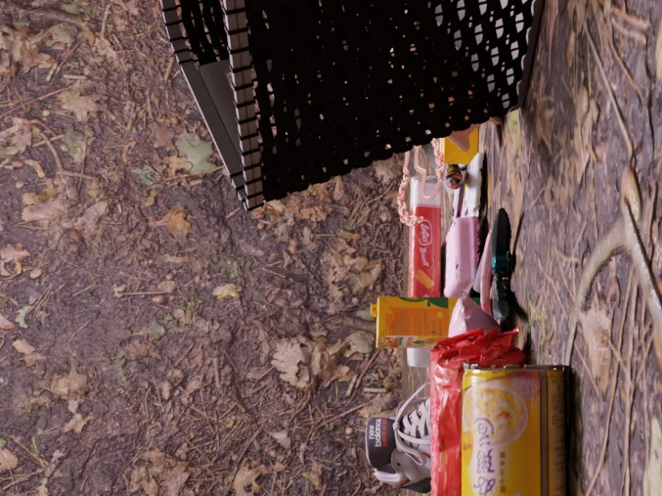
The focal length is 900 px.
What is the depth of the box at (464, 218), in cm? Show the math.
Endpoints: (474, 157), (466, 294)
Physical size ≈ 16.0 cm
Apparent size = √((474 − 466)² + (294 − 157)²) = 137 px
Distance from the camera = focal length × physical size / apparent size = 900 × 16.0 / 137 = 105.1 cm
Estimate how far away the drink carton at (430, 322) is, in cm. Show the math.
Endpoints: (377, 300), (475, 301)
Physical size ≈ 10.2 cm
Apparent size = √((475 − 377)² + (301 − 300)²) = 98 px
Distance from the camera = focal length × physical size / apparent size = 900 × 10.2 / 98 = 93.7 cm
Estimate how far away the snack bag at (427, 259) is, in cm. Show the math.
Endpoints: (426, 176), (423, 366)
Physical size ≈ 22.8 cm
Apparent size = √((426 − 423)² + (366 − 176)²) = 190 px
Distance from the camera = focal length × physical size / apparent size = 900 × 22.8 / 190 = 108.0 cm
